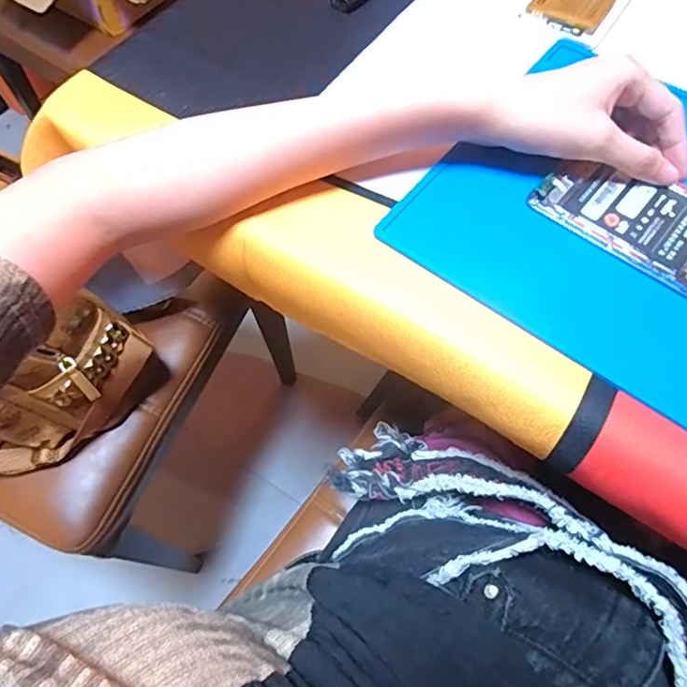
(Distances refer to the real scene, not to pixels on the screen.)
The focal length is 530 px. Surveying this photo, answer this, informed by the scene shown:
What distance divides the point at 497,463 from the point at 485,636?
0.419 ft

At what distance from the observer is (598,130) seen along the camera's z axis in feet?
0.966

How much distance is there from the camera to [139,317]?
64.0 centimetres

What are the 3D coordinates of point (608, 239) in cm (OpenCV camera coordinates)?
(15.2, -6.0, 29.9)

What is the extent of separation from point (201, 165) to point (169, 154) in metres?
0.019

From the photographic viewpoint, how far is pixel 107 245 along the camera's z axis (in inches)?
12.03

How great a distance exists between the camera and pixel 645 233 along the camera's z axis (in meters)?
0.302

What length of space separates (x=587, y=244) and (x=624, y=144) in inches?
2.31

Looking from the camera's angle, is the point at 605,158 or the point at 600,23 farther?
the point at 600,23

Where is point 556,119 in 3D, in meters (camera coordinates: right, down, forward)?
(0.119, -0.126, 0.294)

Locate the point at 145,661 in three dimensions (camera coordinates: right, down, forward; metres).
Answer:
(-0.077, 0.124, 0.211)

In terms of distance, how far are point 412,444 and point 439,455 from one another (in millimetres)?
24

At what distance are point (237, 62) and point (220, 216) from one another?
0.164m

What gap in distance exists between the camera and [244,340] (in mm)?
1104

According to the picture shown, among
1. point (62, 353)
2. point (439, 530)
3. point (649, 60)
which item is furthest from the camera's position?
point (62, 353)

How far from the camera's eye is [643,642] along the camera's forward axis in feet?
0.957

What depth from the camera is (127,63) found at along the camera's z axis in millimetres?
400

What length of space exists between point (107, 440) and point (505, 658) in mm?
459

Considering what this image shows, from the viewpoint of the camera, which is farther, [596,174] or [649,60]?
[649,60]

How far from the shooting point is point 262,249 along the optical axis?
321 mm

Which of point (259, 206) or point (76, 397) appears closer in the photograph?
point (259, 206)

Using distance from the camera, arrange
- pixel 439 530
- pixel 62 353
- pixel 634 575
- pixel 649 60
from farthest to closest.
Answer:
pixel 62 353 > pixel 649 60 > pixel 439 530 > pixel 634 575

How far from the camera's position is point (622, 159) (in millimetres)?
303
